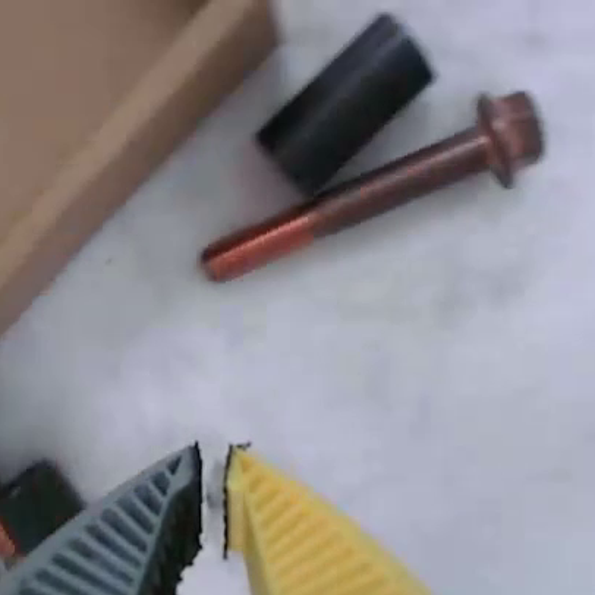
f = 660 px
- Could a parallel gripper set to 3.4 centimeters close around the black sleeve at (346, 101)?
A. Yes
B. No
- A
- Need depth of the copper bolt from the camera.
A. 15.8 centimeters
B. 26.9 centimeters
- A
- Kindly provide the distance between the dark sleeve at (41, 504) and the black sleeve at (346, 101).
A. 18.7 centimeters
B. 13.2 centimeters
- B
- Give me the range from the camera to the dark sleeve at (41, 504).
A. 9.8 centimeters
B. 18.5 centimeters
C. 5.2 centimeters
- B
